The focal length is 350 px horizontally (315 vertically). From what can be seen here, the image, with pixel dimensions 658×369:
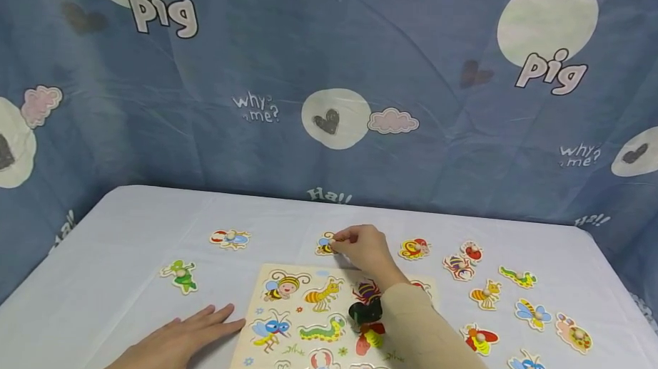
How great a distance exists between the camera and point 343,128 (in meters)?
0.622

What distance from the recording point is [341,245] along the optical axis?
631mm

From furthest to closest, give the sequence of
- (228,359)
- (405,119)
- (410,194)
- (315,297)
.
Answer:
1. (410,194)
2. (405,119)
3. (315,297)
4. (228,359)

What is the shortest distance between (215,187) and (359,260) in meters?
0.400

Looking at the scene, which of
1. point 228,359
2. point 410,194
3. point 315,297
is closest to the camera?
point 228,359

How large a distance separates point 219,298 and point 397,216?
37.6 centimetres

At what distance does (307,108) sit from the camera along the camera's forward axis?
60.5cm

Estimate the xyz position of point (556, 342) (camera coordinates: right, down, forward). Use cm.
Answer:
(35.5, 27.6, 50.4)

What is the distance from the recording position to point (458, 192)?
28.07 inches

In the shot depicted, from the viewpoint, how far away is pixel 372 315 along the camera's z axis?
522 mm

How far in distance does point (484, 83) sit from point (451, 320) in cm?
43.7

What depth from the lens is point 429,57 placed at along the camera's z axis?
0.532 metres

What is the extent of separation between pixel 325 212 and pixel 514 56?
18.30 inches

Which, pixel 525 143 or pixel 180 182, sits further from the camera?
pixel 180 182

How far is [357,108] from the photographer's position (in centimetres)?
59.5

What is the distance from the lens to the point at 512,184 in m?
0.670

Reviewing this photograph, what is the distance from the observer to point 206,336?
1.512 feet

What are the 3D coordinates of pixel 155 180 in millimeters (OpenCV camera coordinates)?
(-358, -9, 776)

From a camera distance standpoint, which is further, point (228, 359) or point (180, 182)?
point (180, 182)

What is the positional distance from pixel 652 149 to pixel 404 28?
0.557 meters

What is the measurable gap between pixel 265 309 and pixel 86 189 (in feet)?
1.453

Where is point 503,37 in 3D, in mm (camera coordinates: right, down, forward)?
(270, -252, 500)

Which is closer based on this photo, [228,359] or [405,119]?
[228,359]
